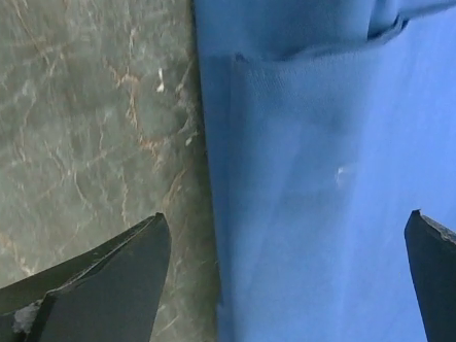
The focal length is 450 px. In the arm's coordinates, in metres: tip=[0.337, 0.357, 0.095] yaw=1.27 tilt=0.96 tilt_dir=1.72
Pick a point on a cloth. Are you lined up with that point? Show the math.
Cloth: at (371, 24)
Spot straight below the gripper: (229, 198)
Error right in the picture ≈ 0.056 m
Error up in the picture ≈ 0.055 m
Picture right, in the arm's axes = (cos(yaw), sin(yaw)) = (cos(1.27), sin(1.27)) = (0.296, 0.955)
Picture up, in the arm's axes = (-sin(yaw), cos(yaw)) = (-0.955, 0.296)
Move = error right * picture right + error up * picture up = 0.056 * (0.296, 0.955) + 0.055 * (-0.955, 0.296) = (-0.036, 0.070) m
New position = tip + move = (0.337, 0.357) + (-0.036, 0.070) = (0.301, 0.427) m
Length of the move = sqrt((-0.036)^2 + 0.070^2) = 0.079 m
Lined up (within 0.02 m)? 0.079 >= 0.02, so no
